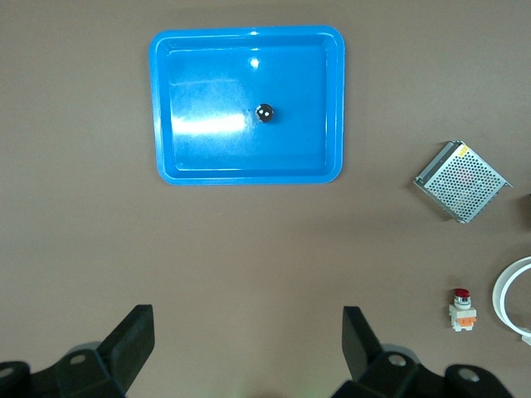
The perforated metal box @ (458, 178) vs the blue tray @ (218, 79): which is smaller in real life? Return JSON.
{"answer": "perforated metal box"}

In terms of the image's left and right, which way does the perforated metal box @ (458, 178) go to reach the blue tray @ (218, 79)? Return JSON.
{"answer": "left"}

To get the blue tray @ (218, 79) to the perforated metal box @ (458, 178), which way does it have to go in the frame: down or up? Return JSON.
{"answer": "down"}

